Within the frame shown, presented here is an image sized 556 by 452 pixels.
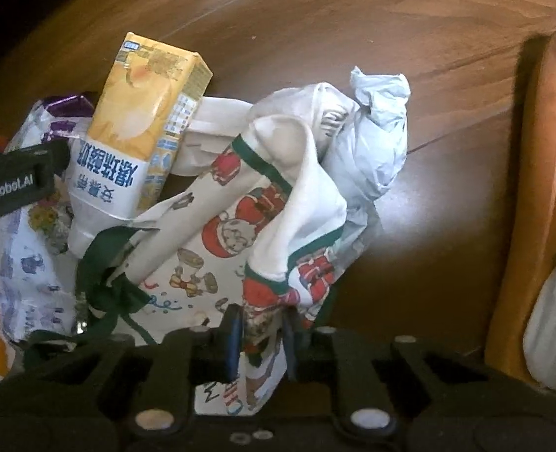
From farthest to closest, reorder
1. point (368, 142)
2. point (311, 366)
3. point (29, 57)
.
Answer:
point (29, 57), point (368, 142), point (311, 366)

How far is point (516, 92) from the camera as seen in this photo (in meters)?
0.210

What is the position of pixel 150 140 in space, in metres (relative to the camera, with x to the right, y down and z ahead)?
(-0.064, -0.043, 0.173)

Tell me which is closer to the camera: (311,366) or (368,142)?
(311,366)

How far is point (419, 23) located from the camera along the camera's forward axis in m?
0.213

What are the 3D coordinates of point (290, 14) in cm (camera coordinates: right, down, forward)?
(0.9, -14.4, 22.0)

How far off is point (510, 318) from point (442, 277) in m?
0.056

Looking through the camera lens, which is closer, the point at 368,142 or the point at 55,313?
the point at 368,142

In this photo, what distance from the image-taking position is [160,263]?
0.621 feet

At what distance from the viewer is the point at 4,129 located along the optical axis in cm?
24.7

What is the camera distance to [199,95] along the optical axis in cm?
19.7

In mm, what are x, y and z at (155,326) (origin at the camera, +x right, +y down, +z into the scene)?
(-70, 58, 196)

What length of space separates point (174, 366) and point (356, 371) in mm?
40

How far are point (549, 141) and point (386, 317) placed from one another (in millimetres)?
156

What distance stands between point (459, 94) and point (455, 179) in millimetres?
59

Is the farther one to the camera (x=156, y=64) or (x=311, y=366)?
(x=156, y=64)

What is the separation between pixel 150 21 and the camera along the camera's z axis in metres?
0.228

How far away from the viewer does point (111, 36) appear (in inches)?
9.11

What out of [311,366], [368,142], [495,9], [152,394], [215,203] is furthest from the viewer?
[495,9]

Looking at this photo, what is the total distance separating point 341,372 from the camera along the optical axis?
0.073 metres

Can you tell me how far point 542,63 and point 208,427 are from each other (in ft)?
0.855

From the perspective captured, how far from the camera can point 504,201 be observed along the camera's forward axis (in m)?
0.218

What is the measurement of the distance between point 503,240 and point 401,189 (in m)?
0.086
